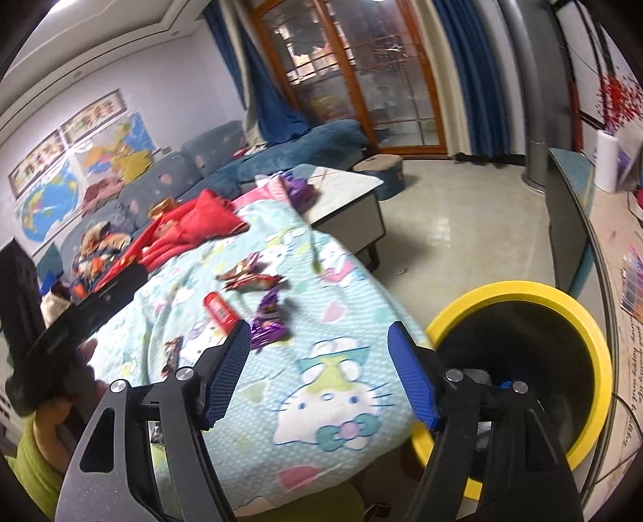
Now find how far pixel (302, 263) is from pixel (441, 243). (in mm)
Approximately 974 millimetres.
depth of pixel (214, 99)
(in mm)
Approximately 2656 millimetres.
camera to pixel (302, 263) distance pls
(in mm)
Approximately 354 millimetres.
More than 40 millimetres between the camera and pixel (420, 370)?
Yep.
